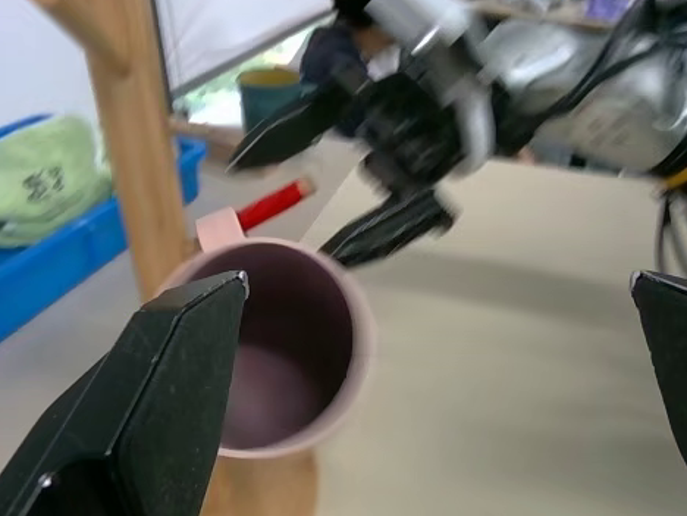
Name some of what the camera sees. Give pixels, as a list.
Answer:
- mug [284, 362]

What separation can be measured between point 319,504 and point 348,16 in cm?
27.1

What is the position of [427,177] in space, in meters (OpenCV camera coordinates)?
(0.045, -0.043, 0.307)

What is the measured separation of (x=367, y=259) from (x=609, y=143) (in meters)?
0.155

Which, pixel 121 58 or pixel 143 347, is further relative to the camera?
pixel 121 58

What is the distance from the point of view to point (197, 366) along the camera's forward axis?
8.2 cm

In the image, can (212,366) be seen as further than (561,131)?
No

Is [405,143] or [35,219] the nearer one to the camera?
[405,143]

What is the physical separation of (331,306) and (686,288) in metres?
0.172

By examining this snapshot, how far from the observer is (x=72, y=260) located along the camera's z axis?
51.4 centimetres

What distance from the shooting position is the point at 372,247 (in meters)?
0.293

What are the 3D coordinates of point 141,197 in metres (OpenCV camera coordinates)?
(-0.078, -0.023, 0.234)

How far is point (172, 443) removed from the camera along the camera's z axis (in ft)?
0.239

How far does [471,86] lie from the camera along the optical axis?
0.288 meters

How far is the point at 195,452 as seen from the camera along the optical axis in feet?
0.262

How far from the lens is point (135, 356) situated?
72 millimetres

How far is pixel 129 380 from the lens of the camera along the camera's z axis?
0.069 meters

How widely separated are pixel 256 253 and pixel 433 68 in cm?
12.9
